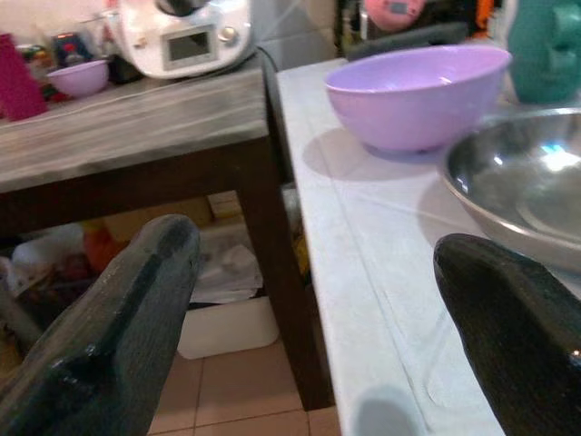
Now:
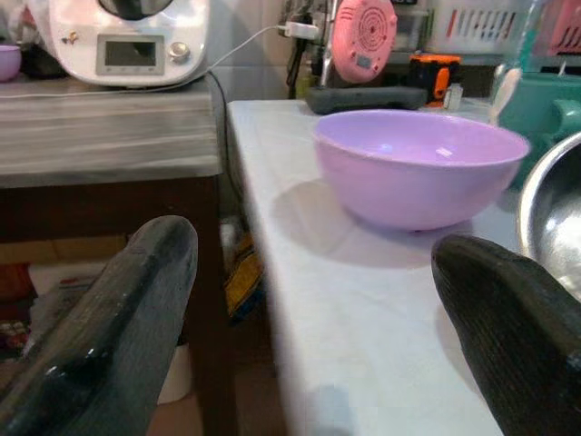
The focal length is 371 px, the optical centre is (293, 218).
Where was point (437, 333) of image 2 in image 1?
[418, 219]
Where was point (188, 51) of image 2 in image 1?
[236, 33]
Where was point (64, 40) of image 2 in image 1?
[136, 46]
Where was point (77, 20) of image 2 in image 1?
[144, 26]
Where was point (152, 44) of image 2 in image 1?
[205, 33]
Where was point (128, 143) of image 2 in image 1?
[194, 122]
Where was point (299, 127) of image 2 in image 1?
hidden
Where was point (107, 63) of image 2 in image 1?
[171, 58]
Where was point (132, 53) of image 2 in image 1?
[190, 45]
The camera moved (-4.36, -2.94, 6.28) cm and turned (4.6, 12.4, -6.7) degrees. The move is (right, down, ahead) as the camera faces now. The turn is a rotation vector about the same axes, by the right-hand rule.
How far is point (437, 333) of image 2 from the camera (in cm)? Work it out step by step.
Same point in image 1: (418, 219)
Lens distortion: small
Corrected for the turn = (418, 219) rotated by (-4.6, -12.4, 6.7) degrees = (331, 258)
Shift in x = 331 - 437 = -106 px
Pixels from centre = 331 - 293 = 38 px
Depth = (focal length * move right - pixels from centre * move ahead) / shift = (371 * (-4.36) - 38 * 6.28) / (-106) = (-1617.56 - 238.64) / (-106) = -1856.2 / (-106) = 17.5 cm
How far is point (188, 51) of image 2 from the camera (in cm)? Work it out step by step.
Same point in image 1: (236, 33)
Lens distortion: small
Corrected for the turn = (236, 33) rotated by (-4.6, -12.4, 6.7) degrees = (175, 50)
Shift in x = 175 - 188 = -13 px
Pixels from centre = 175 - 293 = -118 px
Depth = (focal length * move right - pixels from centre * move ahead) / shift = (371 * (-4.36) - (-118) * 6.28) / (-13) = (-1617.56 - (-741.04)) / (-13) = -876.52 / (-13) = 67.4 cm
